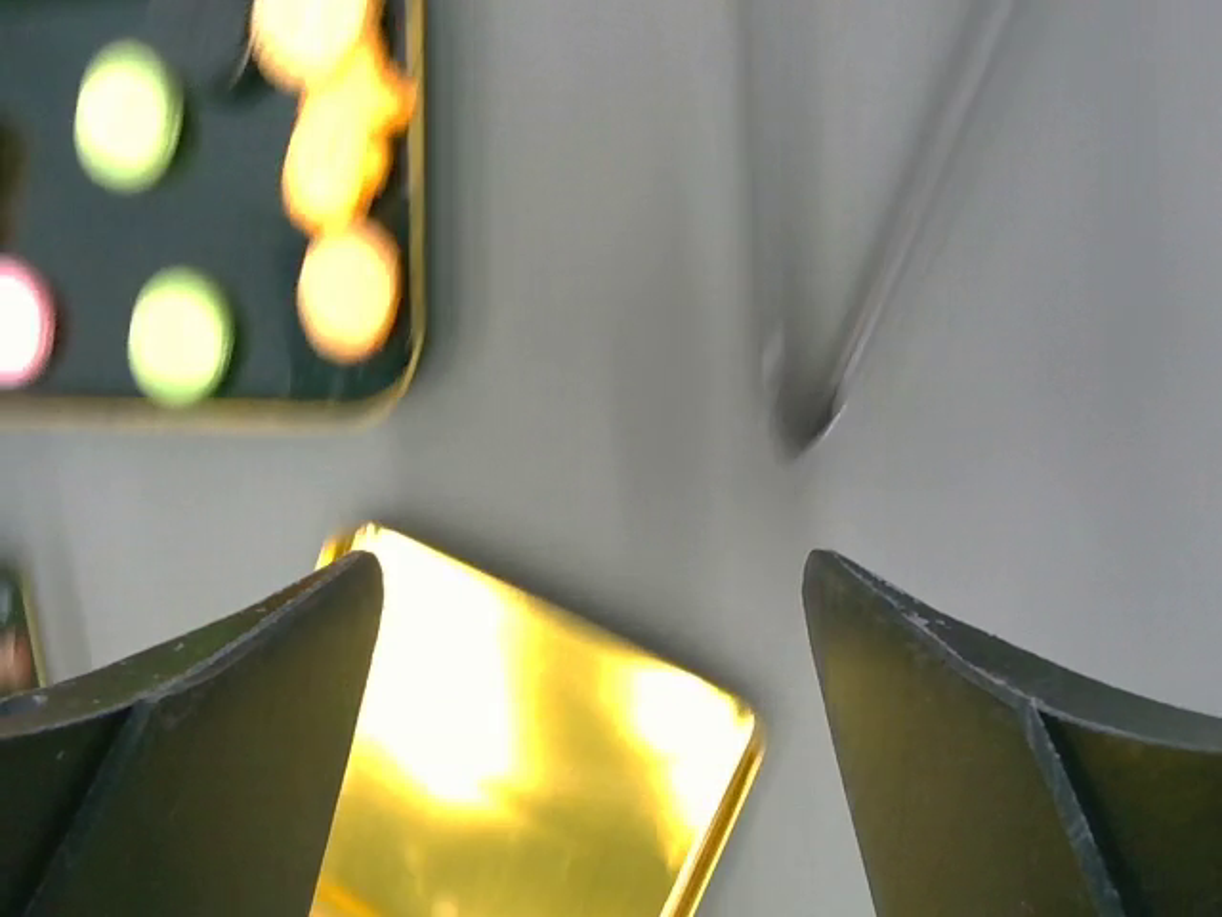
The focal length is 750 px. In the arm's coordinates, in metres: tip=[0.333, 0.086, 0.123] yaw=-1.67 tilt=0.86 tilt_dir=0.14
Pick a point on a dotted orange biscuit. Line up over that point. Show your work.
Dotted orange biscuit: at (350, 268)
Where the gripper would land: (685, 510)
Error right in the image ≈ -0.121 m
Error up in the image ≈ 0.085 m
Image right, in the arm's axes = (cos(yaw), sin(yaw)) = (cos(-1.67), sin(-1.67)) = (-0.099, -0.995)
Image up, in the arm's axes = (-sin(yaw), cos(yaw)) = (0.995, -0.099)
Move = error right × image right + error up × image up = -0.121 × (-0.099, -0.995) + 0.085 × (0.995, -0.099) = (0.097, 0.112) m
Goal = tip + move = (0.333, 0.086) + (0.097, 0.112) = (0.430, 0.198) m
Distance to move = √(0.097² + 0.112²) = 0.148 m
Lined up to begin with (within 0.02 m)? 0.148 ≥ 0.02, so no
